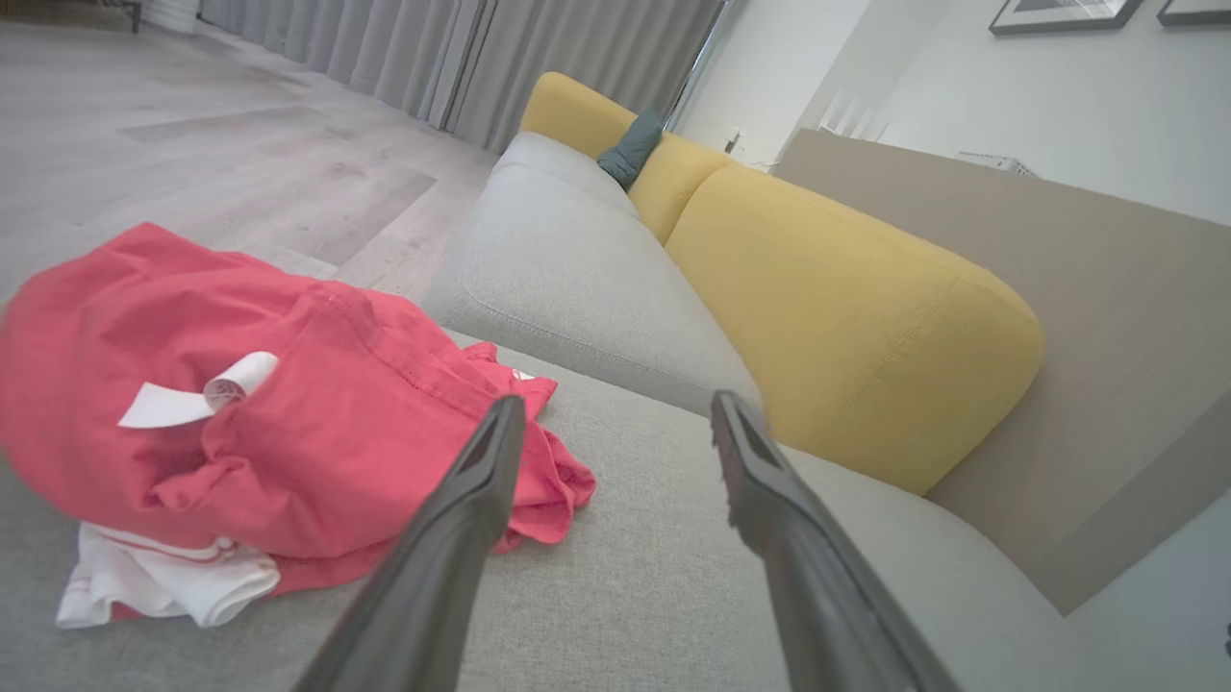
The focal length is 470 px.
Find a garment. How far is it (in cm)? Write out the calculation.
Pixel: (301, 474)
Edges: (256, 550), (334, 282)
Size in the image = √((334 - 256)² + (550 - 282)²) = 279 px
Real size ≈ 12.3 cm
Depth = focal length × real size / size in the image = 470 × 12.3 / 279 = 20.7 cm
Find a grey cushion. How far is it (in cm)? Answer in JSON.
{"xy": [562, 284], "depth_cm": 71.7}
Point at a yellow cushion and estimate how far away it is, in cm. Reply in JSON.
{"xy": [887, 339], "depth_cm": 68.8}
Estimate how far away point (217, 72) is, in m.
2.032
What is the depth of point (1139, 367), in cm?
64.2
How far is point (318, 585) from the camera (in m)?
0.202
